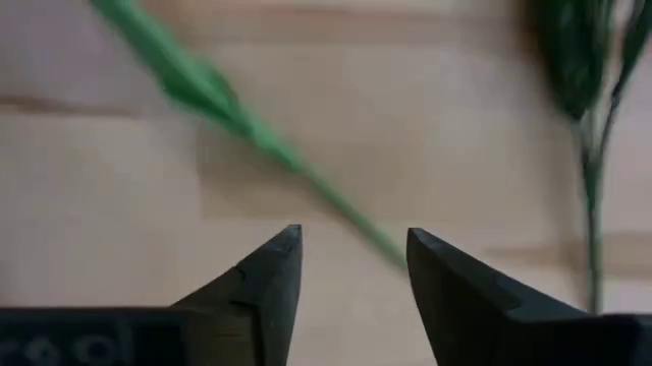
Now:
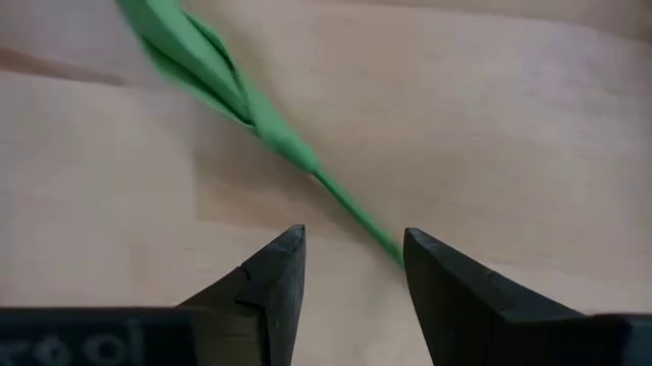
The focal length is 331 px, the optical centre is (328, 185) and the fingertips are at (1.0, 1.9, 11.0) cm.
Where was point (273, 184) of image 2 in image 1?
[267, 183]
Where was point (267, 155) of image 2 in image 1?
[260, 161]
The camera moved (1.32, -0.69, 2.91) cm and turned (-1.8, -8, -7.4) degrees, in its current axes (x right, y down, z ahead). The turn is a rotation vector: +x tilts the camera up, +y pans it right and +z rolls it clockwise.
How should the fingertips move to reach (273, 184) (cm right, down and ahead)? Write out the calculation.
Same point in image 1: (267, 183)
Lens distortion: small
Corrected for the turn = (267, 183) rotated by (1.8, 8, 7.4) degrees = (315, 168)
Parallax in x = 315 − 273 = 42 px
Pixels from centre = 315 − 328 = -13 px
Depth = (focal length × move right − pixels from centre × move ahead) ÷ parallax = (331 × 1.32 − (-13) × 2.91) ÷ 42 = (436.92 − (-37.83)) ÷ 42 = 474.75 ÷ 42 = 11.3 cm
Right of the camera = (x − centre x) × depth ÷ focal length = (273 − 328) × 11.3 ÷ 331 = -1.9 cm
Down from the camera = (y − centre y) × depth ÷ focal length = (184 − 185) × 11.3 ÷ 331 = 0.0 cm
From the fingertips = (right, down, depth) − fingertips = (-1.9, 0.0, 11.3) − (1.0, 1.9, 11.0) = (-2.9, -1.9, 0.3) cm
Would closing now pinch that exact spot? maybe
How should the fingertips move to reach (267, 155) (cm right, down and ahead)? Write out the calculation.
Same point in image 1: (260, 161)
Lens distortion: small
Corrected for the turn = (260, 161) rotated by (1.8, 8, 7.4) degrees = (311, 146)
Parallax in x = 311 − 267 = 44 px
Pixels from centre = 311 − 328 = -17 px
Depth = (focal length × move right − pixels from centre × move ahead) ÷ parallax = (331 × 1.32 − (-17) × 2.91) ÷ 44 = (436.92 − (-49.47)) ÷ 44 = 486.39 ÷ 44 = 11.1 cm
Right of the camera = (x − centre x) × depth ÷ focal length = (267 − 328) × 11.1 ÷ 331 = -2.0 cm
Down from the camera = (y − centre y) × depth ÷ focal length = (155 − 185) × 11.1 ÷ 331 = -1.0 cm
From the fingertips = (right, down, depth) − fingertips = (-2.0, -1.0, 11.1) − (1.0, 1.9, 11.0) = (-3.0, -2.9, 0.1) cm
Would closing now pinch that exact spot? no
